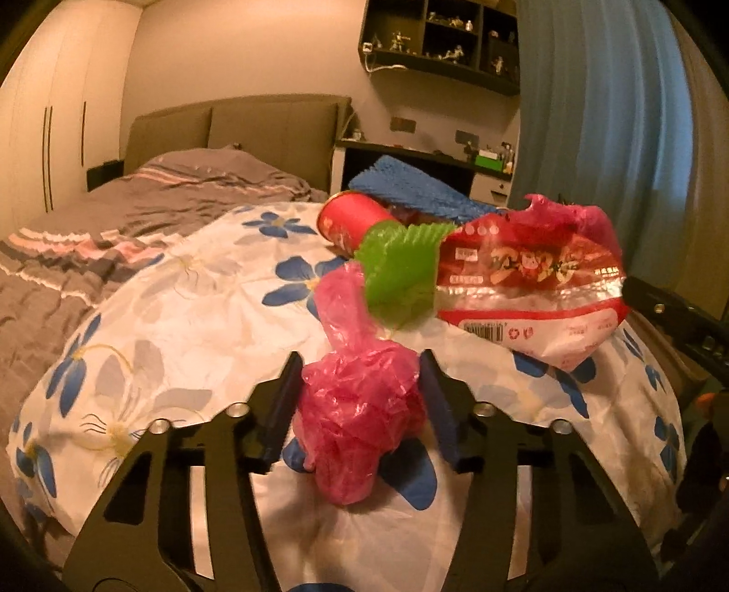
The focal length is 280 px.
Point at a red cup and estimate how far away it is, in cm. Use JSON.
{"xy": [351, 223], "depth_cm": 25.2}
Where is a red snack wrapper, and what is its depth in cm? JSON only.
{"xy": [533, 283], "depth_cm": 17.1}
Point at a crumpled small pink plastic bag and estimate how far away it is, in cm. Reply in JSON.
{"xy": [360, 410], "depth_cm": 8.7}
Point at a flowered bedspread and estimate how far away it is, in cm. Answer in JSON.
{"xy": [182, 328], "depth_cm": 16.7}
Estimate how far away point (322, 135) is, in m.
1.456
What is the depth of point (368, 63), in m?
1.333
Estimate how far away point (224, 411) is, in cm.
7.1
